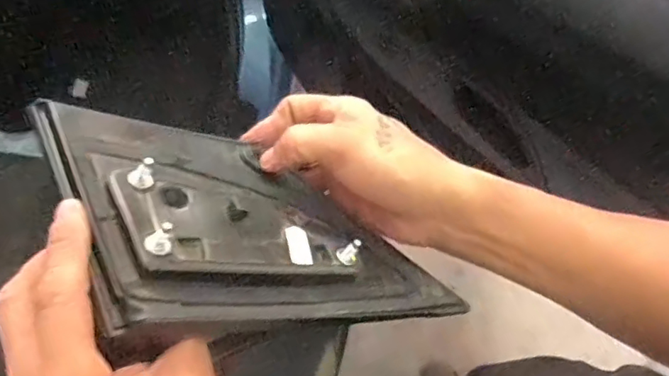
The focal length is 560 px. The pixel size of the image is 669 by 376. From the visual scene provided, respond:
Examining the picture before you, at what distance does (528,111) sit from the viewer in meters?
0.598

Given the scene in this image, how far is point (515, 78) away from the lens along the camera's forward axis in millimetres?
595

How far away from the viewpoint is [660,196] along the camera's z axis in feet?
1.770

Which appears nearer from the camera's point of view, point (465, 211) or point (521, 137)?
point (465, 211)

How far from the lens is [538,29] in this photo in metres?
0.552

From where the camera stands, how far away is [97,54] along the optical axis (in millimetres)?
1102

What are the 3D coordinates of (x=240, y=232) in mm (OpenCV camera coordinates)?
(-50, 24, 295)

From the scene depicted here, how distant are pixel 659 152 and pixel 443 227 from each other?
318mm

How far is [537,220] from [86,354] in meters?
0.242

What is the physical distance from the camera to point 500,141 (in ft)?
2.086

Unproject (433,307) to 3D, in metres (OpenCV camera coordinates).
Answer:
(0.062, 0.075, 0.348)

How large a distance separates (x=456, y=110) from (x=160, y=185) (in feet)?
1.490

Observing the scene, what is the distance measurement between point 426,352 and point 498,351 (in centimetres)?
15.7

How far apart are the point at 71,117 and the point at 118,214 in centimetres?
7.1

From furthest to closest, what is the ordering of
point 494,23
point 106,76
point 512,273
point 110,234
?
1. point 106,76
2. point 494,23
3. point 512,273
4. point 110,234

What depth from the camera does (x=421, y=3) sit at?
641 mm

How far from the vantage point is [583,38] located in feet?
1.723

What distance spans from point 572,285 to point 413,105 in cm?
41.9

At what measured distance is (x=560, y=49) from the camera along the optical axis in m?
0.545

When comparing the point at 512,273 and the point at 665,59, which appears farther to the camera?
the point at 665,59

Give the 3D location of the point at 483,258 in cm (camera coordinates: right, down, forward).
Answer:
(9.1, 4.3, 33.9)

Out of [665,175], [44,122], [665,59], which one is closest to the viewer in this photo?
[44,122]

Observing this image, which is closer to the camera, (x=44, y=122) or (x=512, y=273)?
(x=44, y=122)
